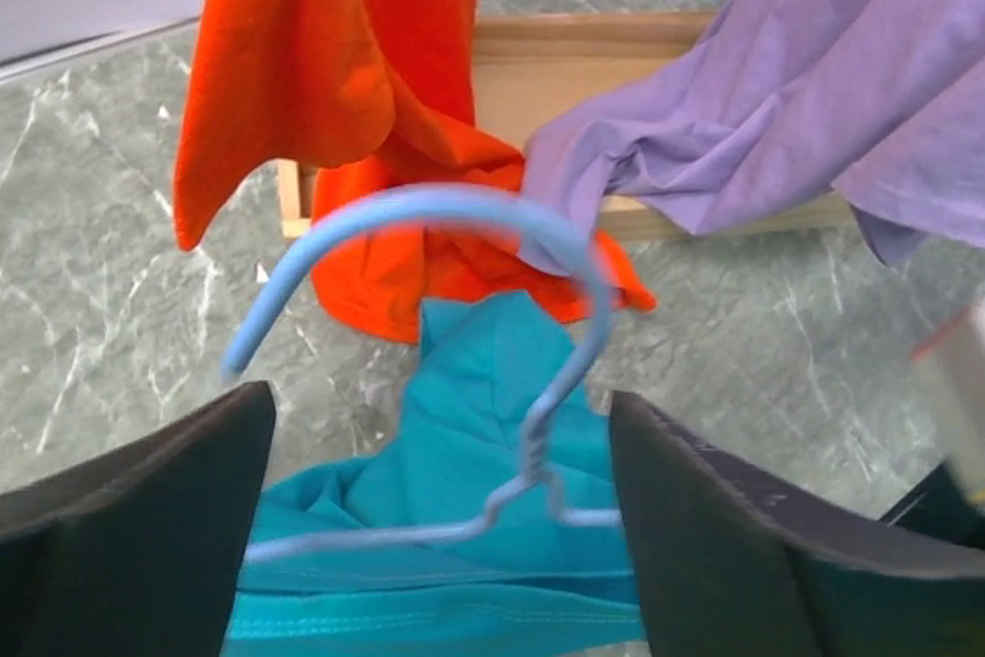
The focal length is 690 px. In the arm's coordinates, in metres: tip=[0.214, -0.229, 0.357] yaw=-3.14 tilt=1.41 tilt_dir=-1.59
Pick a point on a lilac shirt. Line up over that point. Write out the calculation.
Lilac shirt: at (863, 67)
Where the gripper would land: (382, 610)
Gap right in the image ≈ 0.275 m
Gap up in the image ≈ 0.306 m
Image right, in the arm's axes = (cos(yaw), sin(yaw)) = (cos(-3.14), sin(-3.14)) = (-1.000, -0.002)
Image up, in the arm's axes = (-sin(yaw), cos(yaw)) = (0.002, -1.000)
Move = gap right × image right + gap up × image up = 0.275 × (-1.000, -0.002) + 0.306 × (0.002, -1.000) = (-0.274, -0.307) m
Target = tip + move = (0.214, -0.229) + (-0.274, -0.307) = (-0.060, -0.536) m
Distance to move = √((-0.274)² + (-0.307)²) = 0.411 m
Lined up before moving (within 0.02 m)? 0.411 ≥ 0.02, so no
